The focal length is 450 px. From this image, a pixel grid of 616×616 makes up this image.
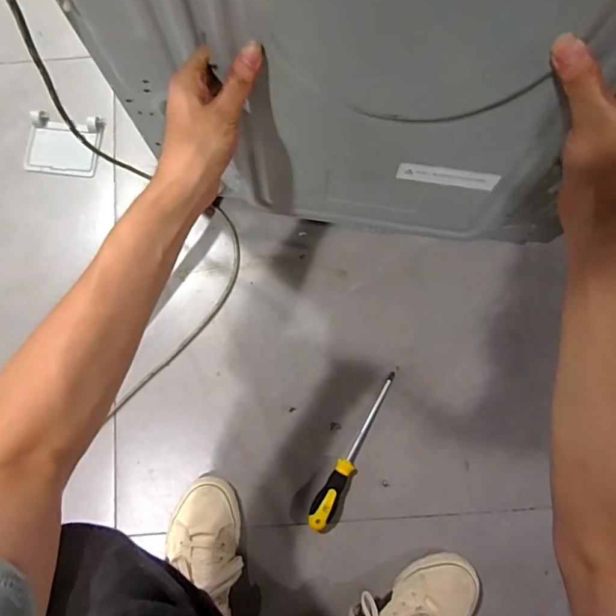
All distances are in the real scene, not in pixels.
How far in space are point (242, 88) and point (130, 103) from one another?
0.23m

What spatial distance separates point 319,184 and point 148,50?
207 millimetres

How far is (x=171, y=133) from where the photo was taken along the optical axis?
0.35 metres

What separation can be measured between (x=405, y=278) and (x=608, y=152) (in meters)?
0.45

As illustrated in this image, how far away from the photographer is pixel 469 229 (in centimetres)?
53.4

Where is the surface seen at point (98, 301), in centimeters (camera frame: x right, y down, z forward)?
(-15.3, -0.5, 32.7)

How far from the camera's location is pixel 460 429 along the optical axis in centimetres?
68.3

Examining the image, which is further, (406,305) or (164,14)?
(406,305)

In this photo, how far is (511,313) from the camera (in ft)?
2.28

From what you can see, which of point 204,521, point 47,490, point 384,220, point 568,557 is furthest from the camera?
point 204,521

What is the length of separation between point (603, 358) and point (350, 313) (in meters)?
0.43

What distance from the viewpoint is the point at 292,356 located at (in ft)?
2.33

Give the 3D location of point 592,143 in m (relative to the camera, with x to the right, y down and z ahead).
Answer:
(0.174, -0.100, 0.283)

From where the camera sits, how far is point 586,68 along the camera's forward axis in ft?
0.94

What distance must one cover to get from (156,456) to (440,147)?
1.881 ft

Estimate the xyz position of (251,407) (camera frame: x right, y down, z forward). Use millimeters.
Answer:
(-87, 154, 696)

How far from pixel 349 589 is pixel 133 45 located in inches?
27.50

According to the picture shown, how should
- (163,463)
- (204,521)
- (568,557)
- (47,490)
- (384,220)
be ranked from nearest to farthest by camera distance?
(47,490) < (568,557) < (384,220) < (204,521) < (163,463)

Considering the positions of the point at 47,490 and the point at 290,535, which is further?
the point at 290,535

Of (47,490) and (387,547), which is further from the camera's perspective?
(387,547)

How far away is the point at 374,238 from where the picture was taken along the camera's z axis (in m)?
0.73

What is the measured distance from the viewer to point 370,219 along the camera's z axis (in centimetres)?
55.8

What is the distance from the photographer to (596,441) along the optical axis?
31.9 centimetres
